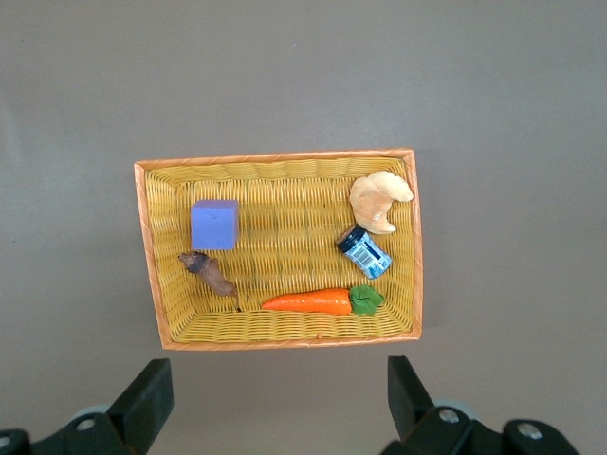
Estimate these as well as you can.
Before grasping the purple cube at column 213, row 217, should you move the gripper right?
No.

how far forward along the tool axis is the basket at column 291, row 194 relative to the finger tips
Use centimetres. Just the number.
42.1

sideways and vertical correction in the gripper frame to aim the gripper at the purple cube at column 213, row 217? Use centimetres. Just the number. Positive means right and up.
-11.5, 3.5

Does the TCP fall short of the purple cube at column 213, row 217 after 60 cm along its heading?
No.

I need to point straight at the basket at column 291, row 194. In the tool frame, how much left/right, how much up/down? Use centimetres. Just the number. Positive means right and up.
-0.7, 6.5

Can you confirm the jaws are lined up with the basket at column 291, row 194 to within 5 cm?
No.

